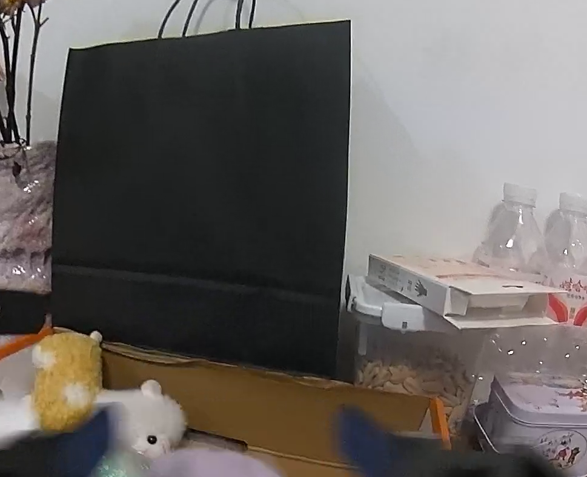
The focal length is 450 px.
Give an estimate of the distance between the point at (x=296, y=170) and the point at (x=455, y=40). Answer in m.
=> 0.232 m.
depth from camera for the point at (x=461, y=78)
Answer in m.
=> 0.395 m.
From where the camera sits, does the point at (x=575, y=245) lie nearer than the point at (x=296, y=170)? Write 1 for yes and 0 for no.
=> 0
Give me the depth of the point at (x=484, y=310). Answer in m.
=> 0.271 m.
